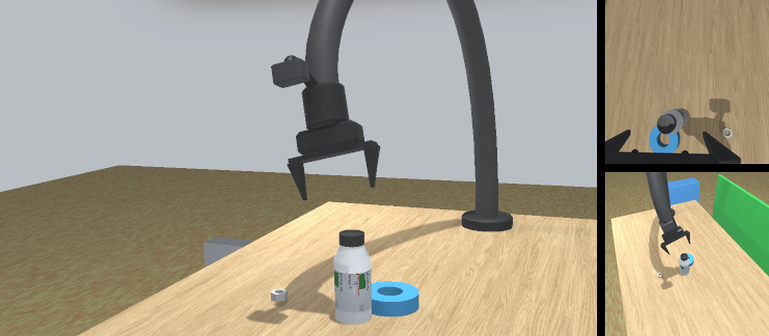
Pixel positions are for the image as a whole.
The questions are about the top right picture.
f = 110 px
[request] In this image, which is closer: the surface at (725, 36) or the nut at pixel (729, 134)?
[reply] the nut at pixel (729, 134)
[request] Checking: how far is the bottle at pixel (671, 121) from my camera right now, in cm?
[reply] Around 17.0 cm.
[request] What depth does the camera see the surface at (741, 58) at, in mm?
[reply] 286 mm.
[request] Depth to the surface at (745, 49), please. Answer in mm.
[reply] It's roughly 290 mm from the lens.
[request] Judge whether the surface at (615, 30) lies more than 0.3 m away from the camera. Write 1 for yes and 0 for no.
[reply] 1
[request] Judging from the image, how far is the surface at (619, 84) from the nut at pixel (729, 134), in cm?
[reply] The distance is about 32.9 cm.
